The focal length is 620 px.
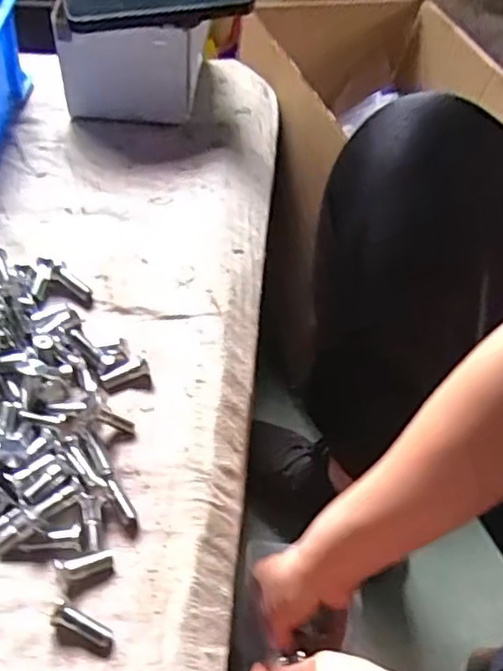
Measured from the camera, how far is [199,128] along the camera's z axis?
0.68 meters

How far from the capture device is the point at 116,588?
0.34m

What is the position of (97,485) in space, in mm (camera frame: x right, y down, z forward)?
(-98, 96, 378)

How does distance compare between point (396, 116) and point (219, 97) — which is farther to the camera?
point (219, 97)

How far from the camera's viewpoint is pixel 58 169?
62.9cm

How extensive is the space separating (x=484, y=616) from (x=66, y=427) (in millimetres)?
507

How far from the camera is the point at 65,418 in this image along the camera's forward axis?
1.336 ft

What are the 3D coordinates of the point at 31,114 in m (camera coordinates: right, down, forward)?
(-0.228, -0.209, 0.689)

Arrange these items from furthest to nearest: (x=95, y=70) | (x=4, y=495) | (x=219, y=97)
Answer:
1. (x=219, y=97)
2. (x=95, y=70)
3. (x=4, y=495)

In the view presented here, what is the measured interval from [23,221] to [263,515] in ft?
1.20

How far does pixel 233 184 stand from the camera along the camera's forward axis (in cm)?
62.5

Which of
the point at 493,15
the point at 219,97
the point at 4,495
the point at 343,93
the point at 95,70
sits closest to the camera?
the point at 4,495

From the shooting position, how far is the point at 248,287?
1.838 ft

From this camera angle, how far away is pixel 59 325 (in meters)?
0.47

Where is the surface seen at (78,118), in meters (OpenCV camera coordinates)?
(-0.179, -0.202, 0.685)

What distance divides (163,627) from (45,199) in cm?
41.3

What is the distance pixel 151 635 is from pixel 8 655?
8.2 cm

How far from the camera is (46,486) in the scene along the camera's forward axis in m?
0.37

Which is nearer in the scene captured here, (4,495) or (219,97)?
(4,495)

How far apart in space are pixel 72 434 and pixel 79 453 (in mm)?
16

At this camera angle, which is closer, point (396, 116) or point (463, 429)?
point (463, 429)

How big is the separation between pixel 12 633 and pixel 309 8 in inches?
32.17

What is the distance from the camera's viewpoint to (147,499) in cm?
38.3
